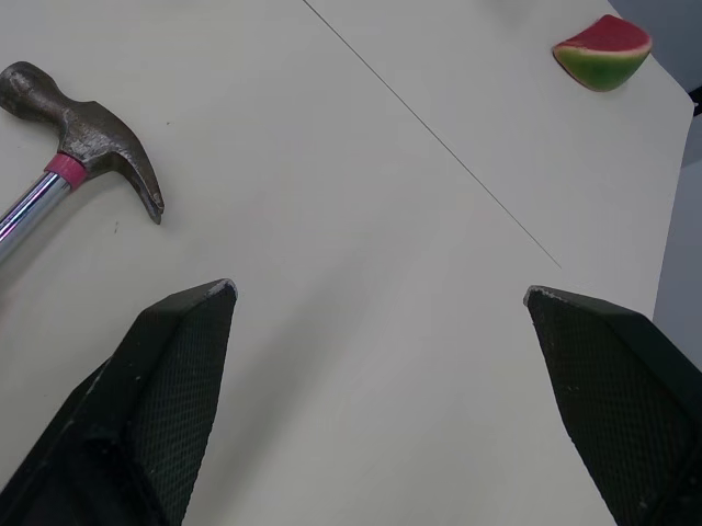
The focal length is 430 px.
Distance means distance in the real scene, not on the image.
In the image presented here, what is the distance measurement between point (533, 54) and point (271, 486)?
41.5 centimetres

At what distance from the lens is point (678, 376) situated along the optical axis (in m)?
0.06

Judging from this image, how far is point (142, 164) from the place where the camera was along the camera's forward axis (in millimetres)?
171

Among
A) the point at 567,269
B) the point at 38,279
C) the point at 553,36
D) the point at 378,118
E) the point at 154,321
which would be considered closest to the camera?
the point at 154,321

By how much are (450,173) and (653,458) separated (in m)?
0.24

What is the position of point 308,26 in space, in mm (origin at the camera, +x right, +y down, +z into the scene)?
(-26, -149, 262)

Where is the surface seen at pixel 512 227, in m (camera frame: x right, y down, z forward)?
(0.113, -0.028, 0.299)

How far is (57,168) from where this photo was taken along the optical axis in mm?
157

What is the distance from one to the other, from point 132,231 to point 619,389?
6.74 inches

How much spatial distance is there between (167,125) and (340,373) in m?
0.14

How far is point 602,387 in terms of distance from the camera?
7.3 cm

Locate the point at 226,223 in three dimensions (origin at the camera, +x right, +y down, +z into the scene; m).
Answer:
(-0.055, -0.020, 0.193)

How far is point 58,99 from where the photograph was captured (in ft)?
0.54

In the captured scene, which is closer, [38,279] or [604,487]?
[604,487]

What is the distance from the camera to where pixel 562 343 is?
3.44 inches

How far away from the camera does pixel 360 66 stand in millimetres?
274

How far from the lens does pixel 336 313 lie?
0.678 ft

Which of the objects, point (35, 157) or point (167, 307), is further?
point (35, 157)

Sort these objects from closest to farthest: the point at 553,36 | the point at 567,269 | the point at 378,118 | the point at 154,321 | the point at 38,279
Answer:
the point at 154,321, the point at 38,279, the point at 378,118, the point at 567,269, the point at 553,36

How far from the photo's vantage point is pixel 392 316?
22.1cm

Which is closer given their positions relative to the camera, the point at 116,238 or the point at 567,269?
the point at 116,238

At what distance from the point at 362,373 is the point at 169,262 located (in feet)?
0.33

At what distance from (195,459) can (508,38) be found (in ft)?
1.39
